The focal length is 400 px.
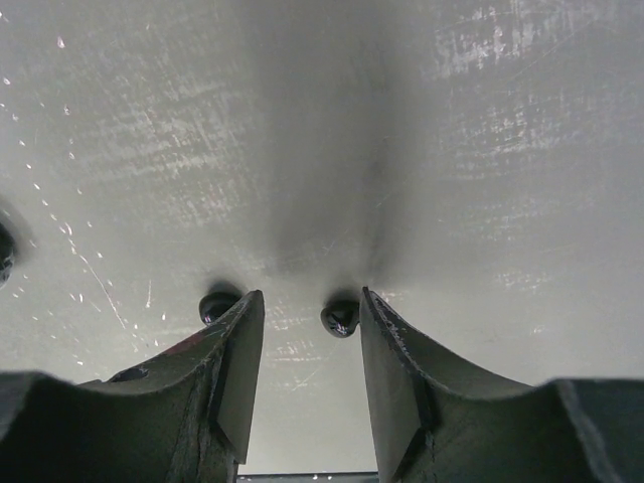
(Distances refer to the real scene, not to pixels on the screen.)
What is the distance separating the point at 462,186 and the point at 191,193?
9.3 cm

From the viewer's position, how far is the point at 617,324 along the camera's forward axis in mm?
155

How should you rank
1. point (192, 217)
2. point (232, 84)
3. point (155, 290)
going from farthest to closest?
point (155, 290)
point (192, 217)
point (232, 84)

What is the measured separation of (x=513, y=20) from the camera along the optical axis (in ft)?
0.325

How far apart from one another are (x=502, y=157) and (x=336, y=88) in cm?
5.5

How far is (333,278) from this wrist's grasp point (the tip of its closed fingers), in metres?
0.014

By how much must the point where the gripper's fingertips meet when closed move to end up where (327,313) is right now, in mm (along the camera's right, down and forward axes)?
(6, 8, 13)

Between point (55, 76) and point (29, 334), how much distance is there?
0.150 meters

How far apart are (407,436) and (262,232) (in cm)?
9.5

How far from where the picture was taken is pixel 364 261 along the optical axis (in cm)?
15.1

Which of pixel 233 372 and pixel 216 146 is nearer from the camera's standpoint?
pixel 233 372

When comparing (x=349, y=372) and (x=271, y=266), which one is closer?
(x=271, y=266)

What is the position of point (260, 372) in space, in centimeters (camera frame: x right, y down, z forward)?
(-3.2, 6.6, 20.2)

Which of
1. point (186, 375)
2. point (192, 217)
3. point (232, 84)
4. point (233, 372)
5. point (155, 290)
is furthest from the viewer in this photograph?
point (155, 290)

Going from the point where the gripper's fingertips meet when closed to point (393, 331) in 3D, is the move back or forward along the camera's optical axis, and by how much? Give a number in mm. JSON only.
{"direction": "back", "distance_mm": 48}

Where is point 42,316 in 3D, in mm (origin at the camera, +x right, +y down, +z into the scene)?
(-140, 36, 196)

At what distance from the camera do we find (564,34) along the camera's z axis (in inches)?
3.92

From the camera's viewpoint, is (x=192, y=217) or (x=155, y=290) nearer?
(x=192, y=217)

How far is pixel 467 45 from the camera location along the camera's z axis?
0.340ft

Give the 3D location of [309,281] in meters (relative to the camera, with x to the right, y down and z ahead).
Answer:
(-0.005, 0.015, 0.160)

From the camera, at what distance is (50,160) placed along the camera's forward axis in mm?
140

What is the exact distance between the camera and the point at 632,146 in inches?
4.48

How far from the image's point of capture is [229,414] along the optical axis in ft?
0.288

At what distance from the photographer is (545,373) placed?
17.7cm

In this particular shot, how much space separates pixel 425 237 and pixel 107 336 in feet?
0.541

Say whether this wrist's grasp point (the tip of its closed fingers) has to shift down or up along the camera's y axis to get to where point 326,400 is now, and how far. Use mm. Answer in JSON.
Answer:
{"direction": "down", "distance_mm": 63}

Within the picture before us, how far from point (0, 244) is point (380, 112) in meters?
0.161
